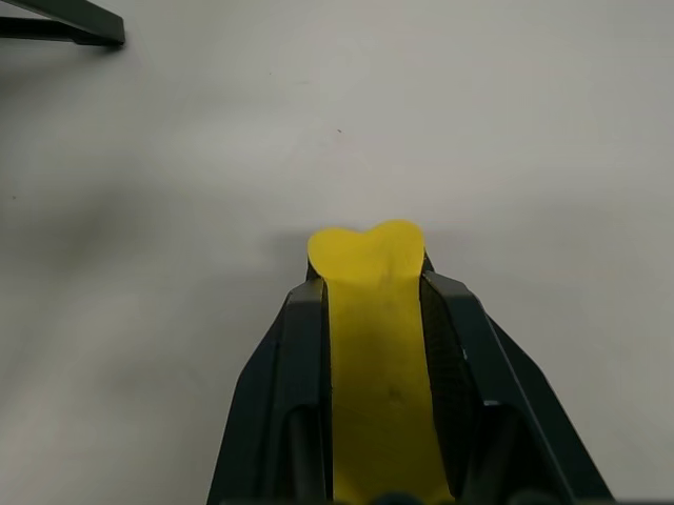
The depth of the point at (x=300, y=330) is 0.071 metres.
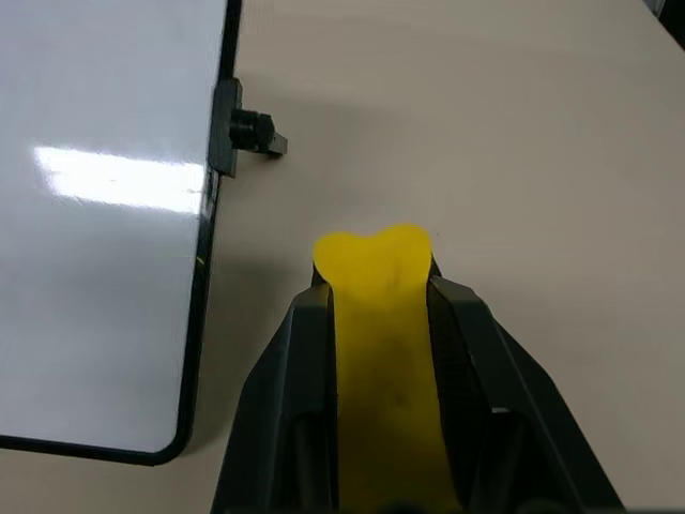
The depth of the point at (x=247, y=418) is 0.063 metres.
